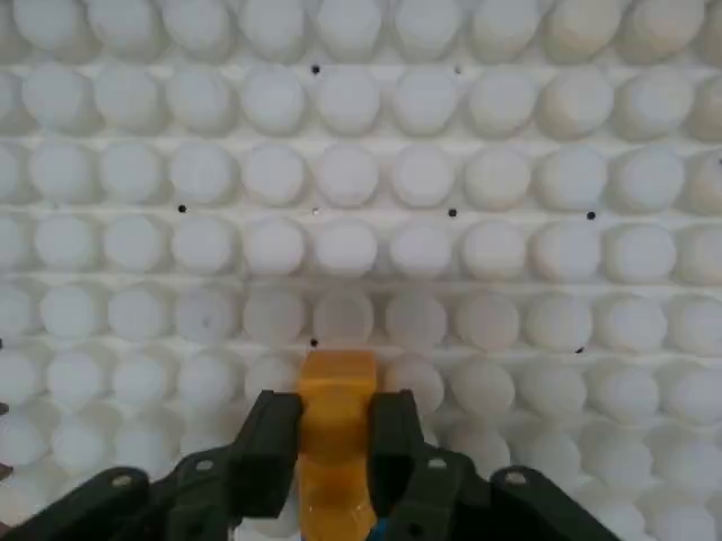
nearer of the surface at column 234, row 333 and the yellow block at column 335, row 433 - The yellow block at column 335, row 433.
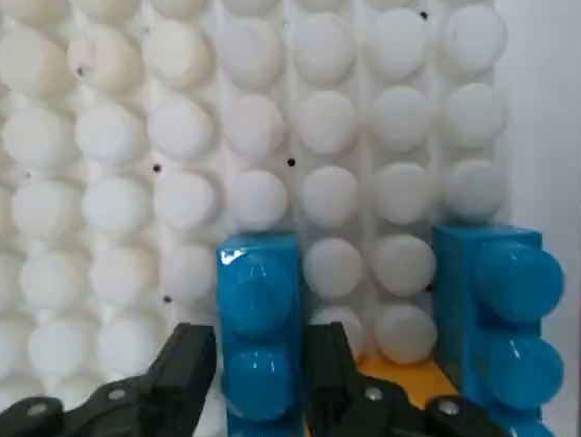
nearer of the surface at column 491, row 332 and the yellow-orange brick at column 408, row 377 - The surface at column 491, row 332.
